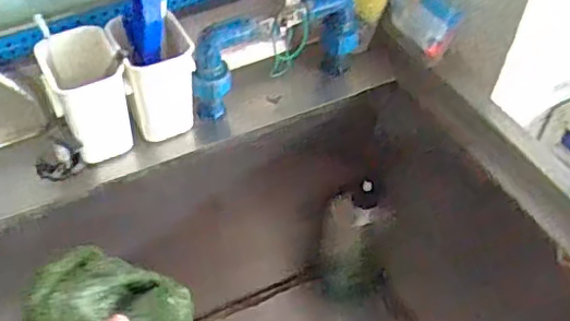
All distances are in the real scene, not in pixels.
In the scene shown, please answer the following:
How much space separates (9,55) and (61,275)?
0.363 meters

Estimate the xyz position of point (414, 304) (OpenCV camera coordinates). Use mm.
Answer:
(193, 217, 936)

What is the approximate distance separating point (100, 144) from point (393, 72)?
355 millimetres

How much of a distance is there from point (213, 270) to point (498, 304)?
17.66 inches

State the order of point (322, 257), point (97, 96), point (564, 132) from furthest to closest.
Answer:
point (322, 257) → point (564, 132) → point (97, 96)

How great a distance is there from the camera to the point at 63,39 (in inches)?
23.59

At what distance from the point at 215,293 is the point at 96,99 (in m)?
0.506

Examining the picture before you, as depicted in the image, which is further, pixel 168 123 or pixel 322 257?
pixel 322 257

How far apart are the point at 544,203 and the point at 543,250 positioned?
0.047m

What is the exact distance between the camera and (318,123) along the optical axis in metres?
0.837

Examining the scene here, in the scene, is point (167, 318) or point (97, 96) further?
point (97, 96)

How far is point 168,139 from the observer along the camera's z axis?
679 millimetres

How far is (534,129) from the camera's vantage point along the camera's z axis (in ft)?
2.754

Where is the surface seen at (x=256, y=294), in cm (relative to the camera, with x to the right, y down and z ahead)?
(-4.9, 22.0, 99.8)

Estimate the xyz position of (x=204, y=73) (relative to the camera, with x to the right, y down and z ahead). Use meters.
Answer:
(-0.087, -0.092, 0.649)

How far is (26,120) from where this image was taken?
67.7cm

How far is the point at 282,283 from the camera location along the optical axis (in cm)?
99.2

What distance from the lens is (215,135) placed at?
28.15 inches

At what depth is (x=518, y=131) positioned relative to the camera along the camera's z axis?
65.5cm

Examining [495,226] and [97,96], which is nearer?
[97,96]

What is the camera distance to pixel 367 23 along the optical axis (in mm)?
747

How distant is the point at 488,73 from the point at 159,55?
36.5 cm

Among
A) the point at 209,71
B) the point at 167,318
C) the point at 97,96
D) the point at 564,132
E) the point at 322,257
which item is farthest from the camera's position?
the point at 322,257
